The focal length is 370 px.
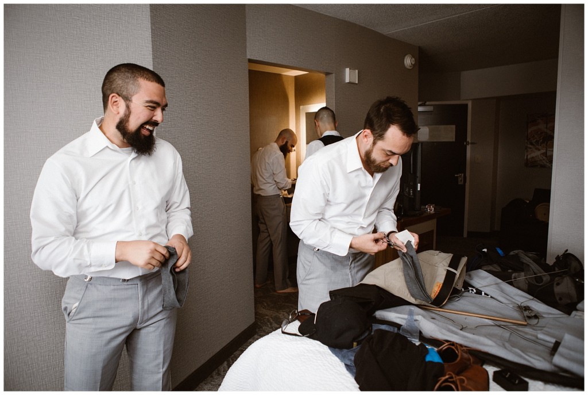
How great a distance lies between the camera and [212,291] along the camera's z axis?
8.38 feet

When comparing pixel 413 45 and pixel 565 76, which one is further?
pixel 413 45

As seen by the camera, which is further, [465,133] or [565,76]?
[465,133]

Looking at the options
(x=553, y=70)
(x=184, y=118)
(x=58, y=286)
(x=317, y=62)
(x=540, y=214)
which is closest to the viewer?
(x=58, y=286)

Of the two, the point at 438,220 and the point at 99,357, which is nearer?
the point at 99,357

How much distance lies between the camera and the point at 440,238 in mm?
6297

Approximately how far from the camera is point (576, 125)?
2.29m

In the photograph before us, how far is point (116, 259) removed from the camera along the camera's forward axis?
129cm

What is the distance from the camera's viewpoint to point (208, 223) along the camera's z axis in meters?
2.49

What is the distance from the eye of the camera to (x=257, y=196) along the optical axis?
13.8 feet

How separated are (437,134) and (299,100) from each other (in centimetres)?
252

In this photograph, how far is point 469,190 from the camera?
6.53m

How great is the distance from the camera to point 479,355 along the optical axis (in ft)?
3.74

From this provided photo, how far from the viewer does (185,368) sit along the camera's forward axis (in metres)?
2.31

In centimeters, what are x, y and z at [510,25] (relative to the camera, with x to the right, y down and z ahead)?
(238, -189, 409)

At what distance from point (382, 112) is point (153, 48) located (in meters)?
1.27

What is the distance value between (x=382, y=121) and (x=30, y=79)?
5.22 ft

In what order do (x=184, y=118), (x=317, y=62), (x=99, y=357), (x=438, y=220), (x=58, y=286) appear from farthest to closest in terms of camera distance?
(x=438, y=220) → (x=317, y=62) → (x=184, y=118) → (x=58, y=286) → (x=99, y=357)

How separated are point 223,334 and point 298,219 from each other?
1330 millimetres

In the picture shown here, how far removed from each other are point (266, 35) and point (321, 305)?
2.40 m

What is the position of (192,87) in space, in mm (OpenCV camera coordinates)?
(-630, -686, 2309)

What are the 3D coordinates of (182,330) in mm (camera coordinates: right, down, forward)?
(-687, 824, 2295)

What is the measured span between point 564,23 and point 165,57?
2.45 meters
